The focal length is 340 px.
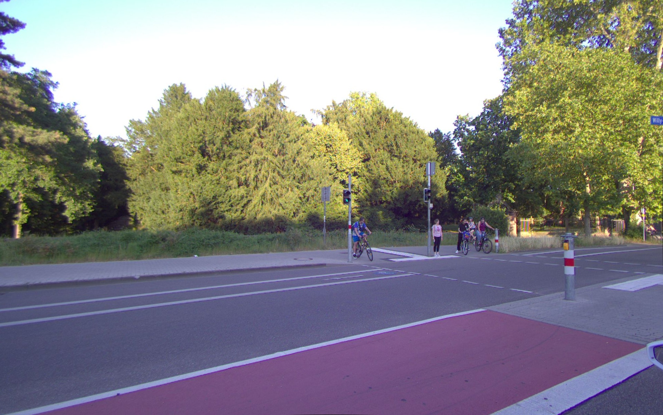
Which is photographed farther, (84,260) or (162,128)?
(162,128)

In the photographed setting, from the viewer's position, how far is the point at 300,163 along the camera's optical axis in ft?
113

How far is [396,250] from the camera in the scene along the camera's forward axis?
56.2 feet

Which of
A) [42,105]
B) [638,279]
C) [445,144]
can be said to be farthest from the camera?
[445,144]

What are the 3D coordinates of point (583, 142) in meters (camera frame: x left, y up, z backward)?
(-16.33, 4.23, -22.24)

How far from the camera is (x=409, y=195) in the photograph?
37.4 metres

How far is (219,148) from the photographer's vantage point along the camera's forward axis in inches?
1358

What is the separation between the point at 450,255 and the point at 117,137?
43636 mm

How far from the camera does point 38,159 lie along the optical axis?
31780 mm

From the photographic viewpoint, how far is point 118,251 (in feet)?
44.8

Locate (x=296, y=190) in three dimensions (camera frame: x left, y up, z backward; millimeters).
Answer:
(3872, 1945, -34638)

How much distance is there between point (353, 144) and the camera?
43.0 metres

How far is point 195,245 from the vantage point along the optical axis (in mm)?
15549

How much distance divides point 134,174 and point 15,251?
31.1m

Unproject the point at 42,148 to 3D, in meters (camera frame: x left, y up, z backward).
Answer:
(24.69, 5.01, -28.83)

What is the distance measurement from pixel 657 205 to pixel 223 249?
121ft

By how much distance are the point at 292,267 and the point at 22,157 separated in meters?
37.2

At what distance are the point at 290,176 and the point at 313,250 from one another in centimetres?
1904

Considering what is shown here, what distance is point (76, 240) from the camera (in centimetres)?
1378

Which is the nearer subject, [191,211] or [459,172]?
[191,211]

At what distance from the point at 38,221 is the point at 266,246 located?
43.4 meters

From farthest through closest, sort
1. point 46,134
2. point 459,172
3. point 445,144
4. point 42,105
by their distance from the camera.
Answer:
1. point 445,144
2. point 459,172
3. point 42,105
4. point 46,134

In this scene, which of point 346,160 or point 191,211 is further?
point 346,160
